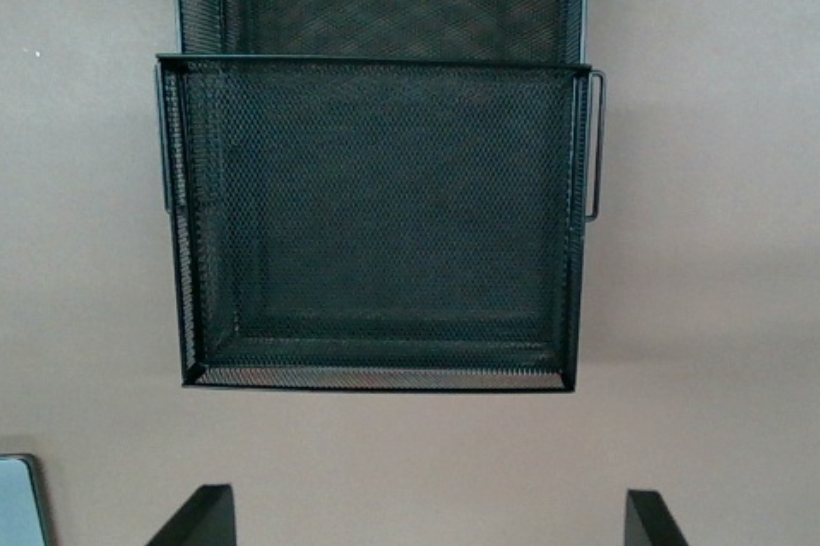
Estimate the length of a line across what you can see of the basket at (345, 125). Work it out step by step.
True size ≈ 25.8 cm
Edge pixels: (162, 120), (594, 132)
Apparent size = sqrt((594 - 162)^2 + (132 - 120)^2) = 432 px
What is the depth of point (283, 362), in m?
0.432
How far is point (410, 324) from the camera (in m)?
0.517
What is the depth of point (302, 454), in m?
0.582
